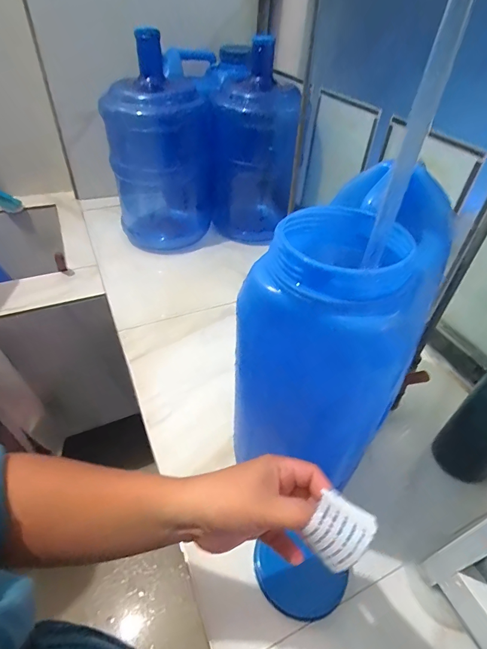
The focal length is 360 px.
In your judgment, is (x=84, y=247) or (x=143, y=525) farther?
(x=84, y=247)

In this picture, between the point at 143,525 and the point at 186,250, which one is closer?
the point at 143,525

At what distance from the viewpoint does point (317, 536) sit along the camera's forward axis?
0.289m

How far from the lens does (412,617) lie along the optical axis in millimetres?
459

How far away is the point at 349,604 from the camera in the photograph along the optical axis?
0.463 meters

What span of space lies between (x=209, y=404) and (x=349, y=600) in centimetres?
34.8

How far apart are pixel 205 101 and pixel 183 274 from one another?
1.428ft

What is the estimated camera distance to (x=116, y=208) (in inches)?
48.82

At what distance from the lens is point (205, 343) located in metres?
0.766

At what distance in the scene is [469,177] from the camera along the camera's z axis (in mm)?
629

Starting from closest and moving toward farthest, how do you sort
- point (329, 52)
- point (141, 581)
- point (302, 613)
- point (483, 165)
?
point (302, 613), point (483, 165), point (329, 52), point (141, 581)

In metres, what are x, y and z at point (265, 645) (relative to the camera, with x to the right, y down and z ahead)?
(0.026, 0.380, 0.431)

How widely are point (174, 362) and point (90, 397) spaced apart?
0.492 meters

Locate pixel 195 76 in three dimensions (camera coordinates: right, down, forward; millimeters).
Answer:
(-138, -720, 1053)

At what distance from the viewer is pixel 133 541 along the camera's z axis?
325 mm

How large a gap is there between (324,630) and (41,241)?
4.137ft

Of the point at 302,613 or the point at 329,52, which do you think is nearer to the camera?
the point at 302,613

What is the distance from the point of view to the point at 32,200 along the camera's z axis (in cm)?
121.7

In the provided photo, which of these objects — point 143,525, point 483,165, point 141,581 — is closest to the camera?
point 143,525

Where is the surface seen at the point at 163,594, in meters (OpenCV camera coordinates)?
(-0.259, 0.877, 1.178)

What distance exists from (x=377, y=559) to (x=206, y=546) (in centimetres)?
30.5

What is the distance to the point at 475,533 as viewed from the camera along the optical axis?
38.5 cm

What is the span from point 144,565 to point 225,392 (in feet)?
2.971
